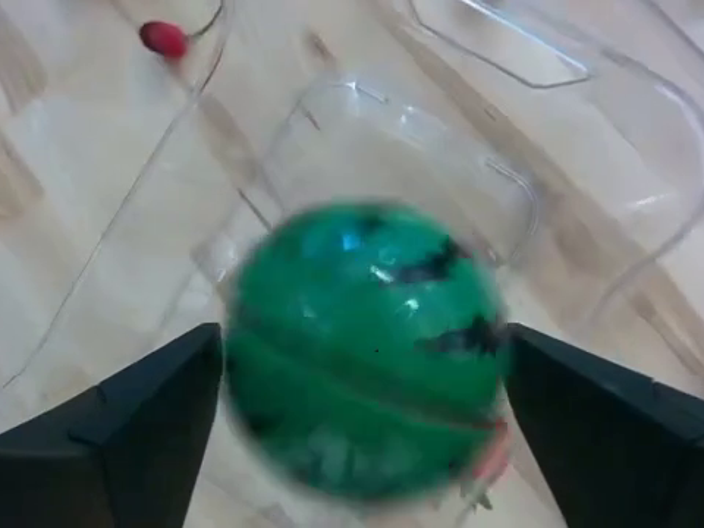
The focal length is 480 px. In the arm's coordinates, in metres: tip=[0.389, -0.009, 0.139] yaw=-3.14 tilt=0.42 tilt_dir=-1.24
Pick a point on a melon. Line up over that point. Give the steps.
Melon: at (365, 349)
Spot straight below the gripper: (375, 343)
Offset right in the image ~ -0.001 m
Offset up in the image ~ 0.002 m
Image right, in the arm's axes = (cos(yaw), sin(yaw)) = (cos(-3.14), sin(-3.14)) = (-1.000, -0.002)
Image up, in the arm's axes = (-sin(yaw), cos(yaw)) = (0.002, -1.000)
Move = offset right * image right + offset up * image up = -0.001 * (-1.000, -0.002) + 0.002 * (0.002, -1.000) = (0.001, -0.002) m
Goal = tip + move = (0.389, -0.009) + (0.001, -0.002) = (0.390, -0.011) m
Length of the move = sqrt(0.001**2 + (-0.002)**2) = 0.002 m
Lined up to begin with (within 0.02 m)? 0.002 < 0.02, so yes
